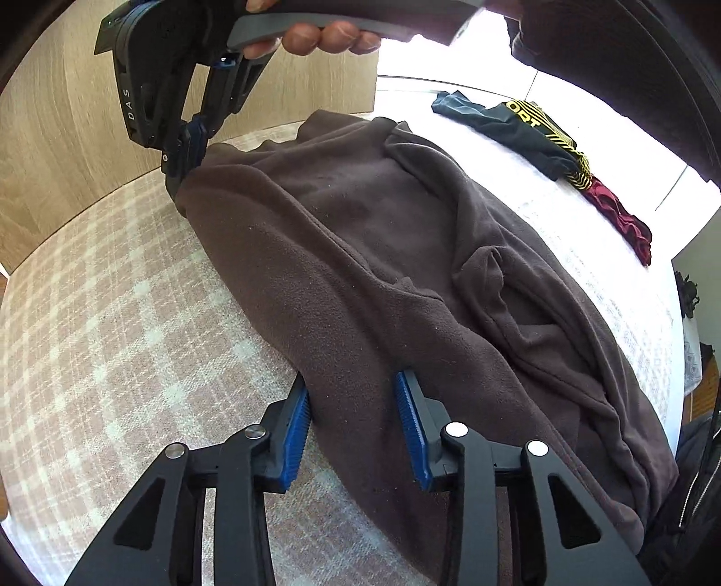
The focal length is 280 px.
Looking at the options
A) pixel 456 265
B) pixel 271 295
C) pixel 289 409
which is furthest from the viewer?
pixel 456 265

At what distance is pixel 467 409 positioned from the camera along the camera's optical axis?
0.306 ft

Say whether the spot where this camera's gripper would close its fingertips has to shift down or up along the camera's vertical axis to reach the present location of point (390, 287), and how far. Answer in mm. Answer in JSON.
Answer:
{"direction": "up", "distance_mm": 41}

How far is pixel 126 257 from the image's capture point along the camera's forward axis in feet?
0.436

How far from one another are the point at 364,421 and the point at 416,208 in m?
0.130

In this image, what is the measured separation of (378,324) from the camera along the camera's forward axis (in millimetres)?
103

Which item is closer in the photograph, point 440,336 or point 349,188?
point 440,336

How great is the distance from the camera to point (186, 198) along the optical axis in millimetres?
124

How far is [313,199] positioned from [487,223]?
10.1cm

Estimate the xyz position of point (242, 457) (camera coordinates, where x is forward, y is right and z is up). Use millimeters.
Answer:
(57, -29, -39)

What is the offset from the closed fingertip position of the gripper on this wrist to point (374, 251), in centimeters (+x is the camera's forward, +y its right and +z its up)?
(0.9, 0.9, 6.1)

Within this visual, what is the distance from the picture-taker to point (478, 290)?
0.125 metres

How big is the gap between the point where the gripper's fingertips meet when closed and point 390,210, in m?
0.098

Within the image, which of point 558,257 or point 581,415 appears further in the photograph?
point 558,257

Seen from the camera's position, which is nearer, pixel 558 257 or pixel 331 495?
pixel 331 495

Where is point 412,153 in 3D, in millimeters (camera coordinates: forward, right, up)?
(176, 39, 108)

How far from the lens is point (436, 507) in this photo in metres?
0.079

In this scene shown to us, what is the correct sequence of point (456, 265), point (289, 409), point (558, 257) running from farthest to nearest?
point (558, 257) → point (456, 265) → point (289, 409)

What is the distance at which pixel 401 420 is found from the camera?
0.093 metres

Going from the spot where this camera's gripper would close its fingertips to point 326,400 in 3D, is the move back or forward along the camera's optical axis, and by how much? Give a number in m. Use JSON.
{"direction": "back", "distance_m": 0.039}

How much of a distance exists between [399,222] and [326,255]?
0.065m

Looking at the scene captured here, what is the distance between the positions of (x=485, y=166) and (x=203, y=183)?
27.2cm

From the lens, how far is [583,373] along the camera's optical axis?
11.1cm

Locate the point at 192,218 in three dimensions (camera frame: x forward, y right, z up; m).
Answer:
(0.122, -0.087, 0.045)

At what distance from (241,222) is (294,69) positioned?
0.691 feet

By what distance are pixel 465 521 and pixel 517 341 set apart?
9.5 centimetres

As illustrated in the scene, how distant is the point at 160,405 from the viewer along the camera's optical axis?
0.320ft
